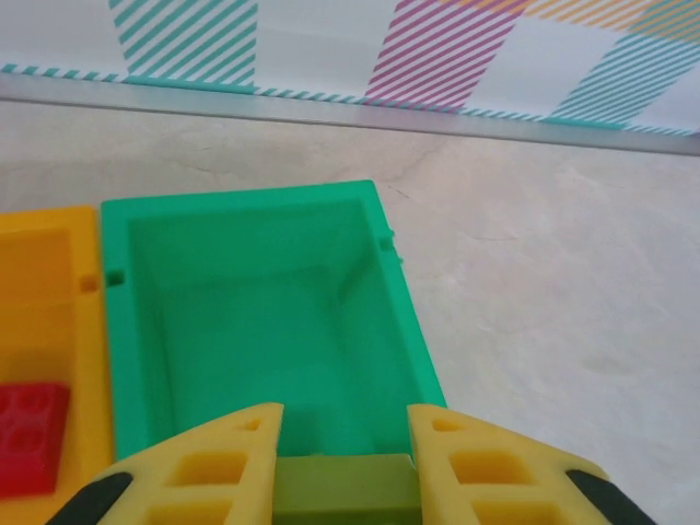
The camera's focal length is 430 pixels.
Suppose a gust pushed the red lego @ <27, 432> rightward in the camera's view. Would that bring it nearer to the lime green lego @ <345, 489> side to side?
yes
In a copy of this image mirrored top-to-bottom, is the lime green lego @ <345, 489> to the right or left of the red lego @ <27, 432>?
right
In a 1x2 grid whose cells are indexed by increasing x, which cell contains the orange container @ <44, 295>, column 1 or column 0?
column 0
